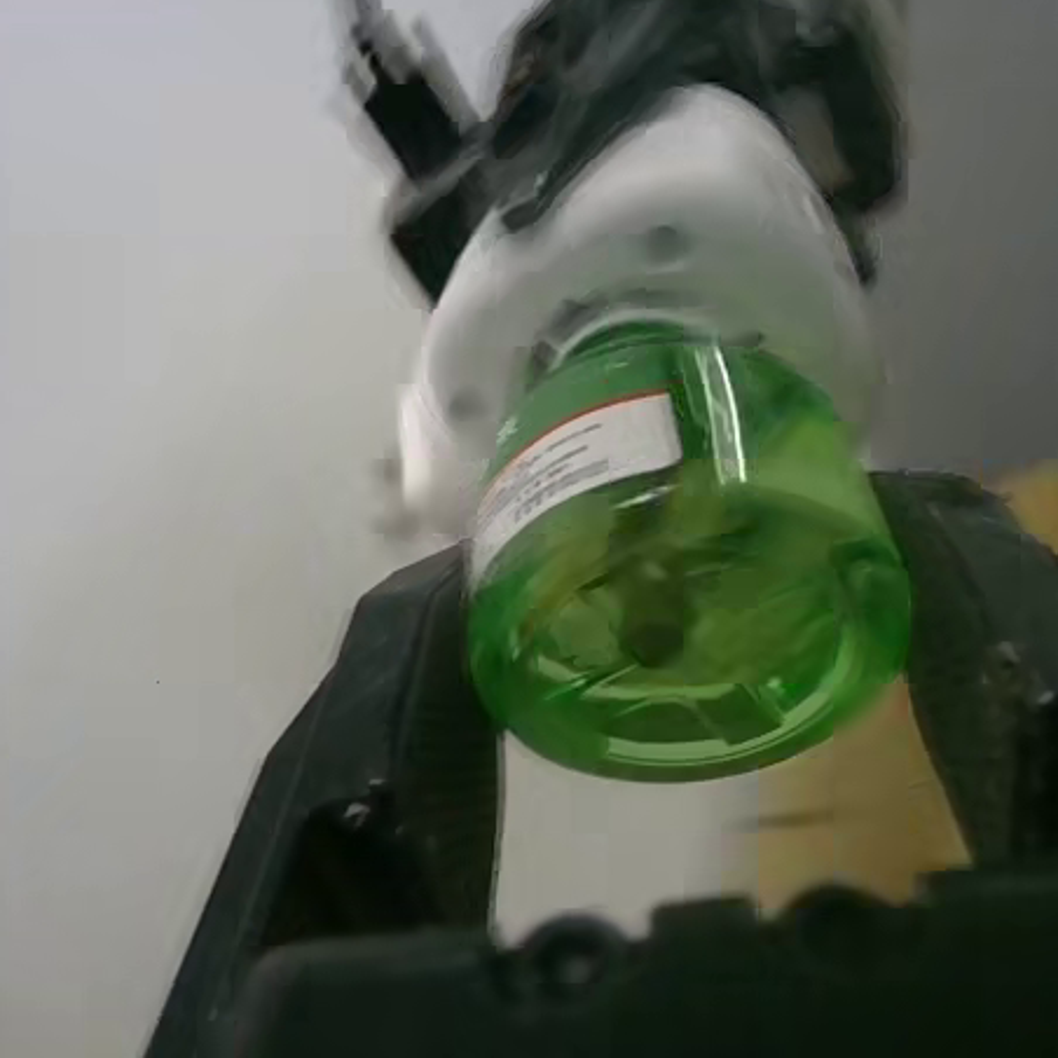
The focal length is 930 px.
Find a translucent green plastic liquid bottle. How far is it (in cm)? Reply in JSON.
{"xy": [689, 588], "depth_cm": 8.3}
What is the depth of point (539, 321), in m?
0.12
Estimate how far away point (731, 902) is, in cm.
6.2
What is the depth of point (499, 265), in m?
0.11
